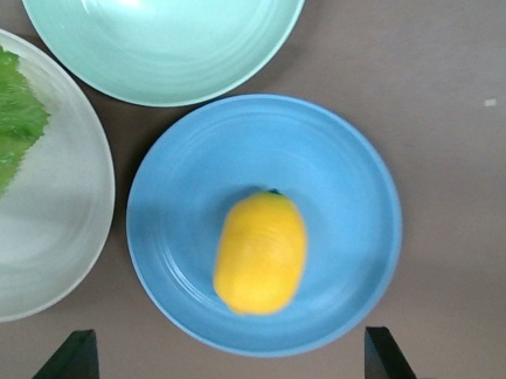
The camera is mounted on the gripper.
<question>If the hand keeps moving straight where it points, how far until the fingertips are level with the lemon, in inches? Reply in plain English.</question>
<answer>About 5.2 inches, forward only.</answer>
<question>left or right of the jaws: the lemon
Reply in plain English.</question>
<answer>For the lemon, it's right.</answer>
